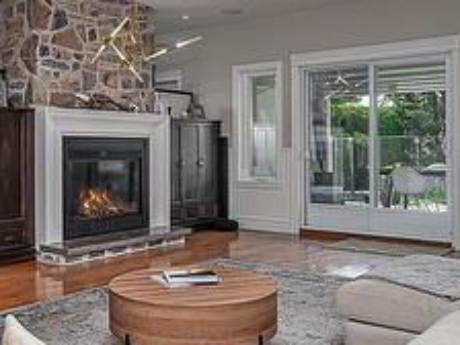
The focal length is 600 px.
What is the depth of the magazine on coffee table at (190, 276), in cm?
292.2
